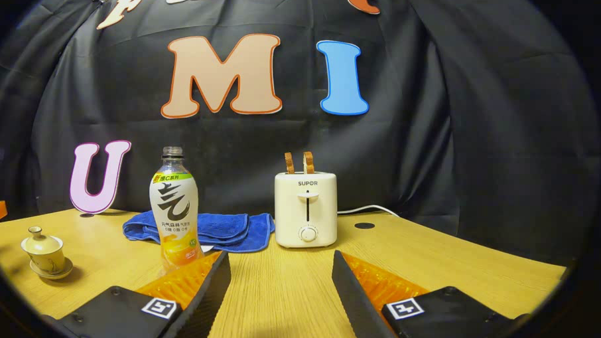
1. Give me the width of the white toaster, please.
[a] 5.0 inches [b] 1.2 inches [c] 2.4 inches [d] 10.3 inches
a
2. What's the z-distance of the white toaster from the camera?
[a] 9.2 inches [b] 27.6 inches [c] 5.3 inches [d] 16.0 inches
d
